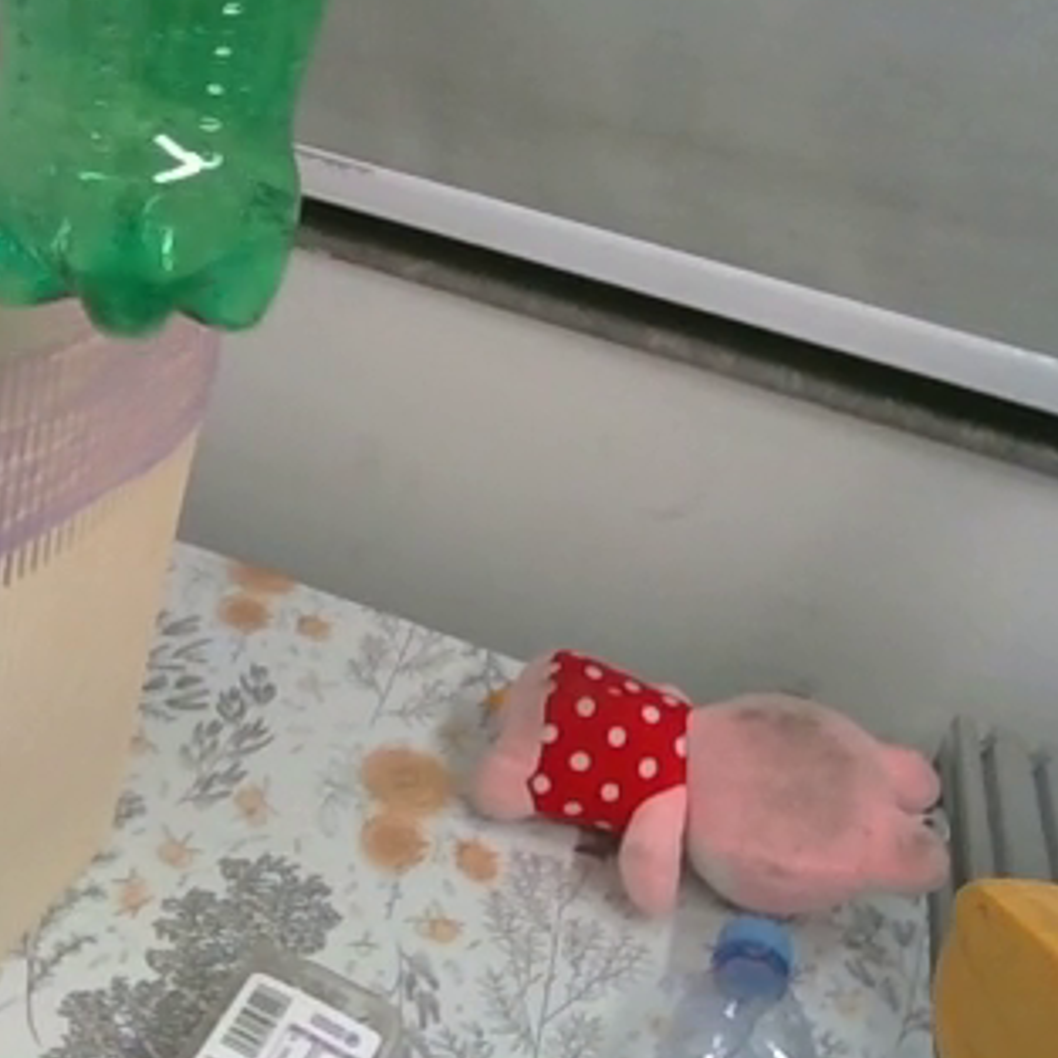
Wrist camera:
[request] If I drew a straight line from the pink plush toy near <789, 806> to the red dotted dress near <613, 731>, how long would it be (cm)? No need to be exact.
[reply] Around 8 centimetres, point to point.
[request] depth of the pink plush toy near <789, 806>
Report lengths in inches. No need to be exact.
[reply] I'd estimate 23 inches.
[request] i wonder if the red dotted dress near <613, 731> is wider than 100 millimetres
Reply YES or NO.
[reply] NO
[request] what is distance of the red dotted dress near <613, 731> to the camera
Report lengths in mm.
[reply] I'd estimate 600 millimetres.
